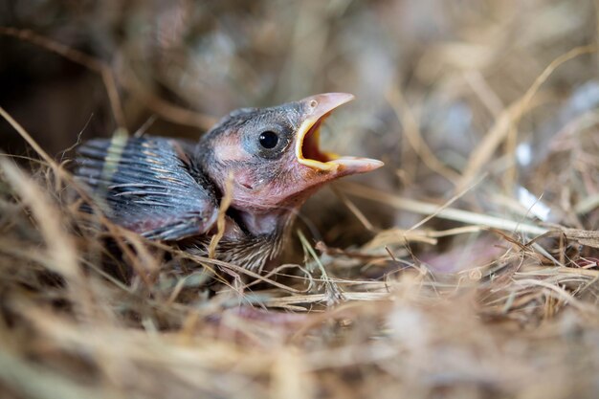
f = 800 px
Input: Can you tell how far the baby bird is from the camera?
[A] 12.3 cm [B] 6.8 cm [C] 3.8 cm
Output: A
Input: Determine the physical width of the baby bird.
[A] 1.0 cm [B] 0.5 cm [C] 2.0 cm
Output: C
